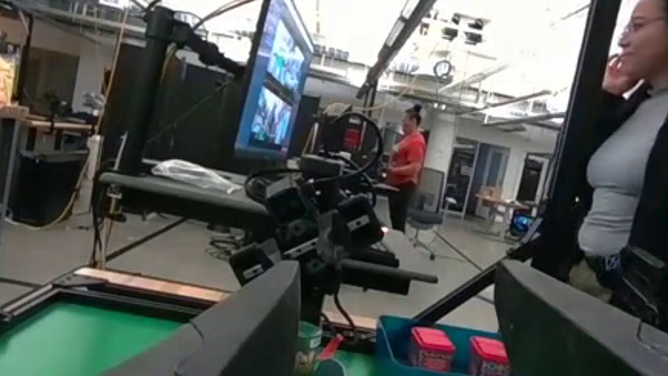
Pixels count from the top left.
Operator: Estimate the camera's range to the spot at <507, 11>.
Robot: 506 cm
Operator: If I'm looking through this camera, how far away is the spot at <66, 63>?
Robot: 532 cm
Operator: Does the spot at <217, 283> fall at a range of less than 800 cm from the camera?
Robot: Yes
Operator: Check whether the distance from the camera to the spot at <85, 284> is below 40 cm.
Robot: No
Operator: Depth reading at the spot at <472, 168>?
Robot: 540 cm
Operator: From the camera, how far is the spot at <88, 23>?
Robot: 537 cm
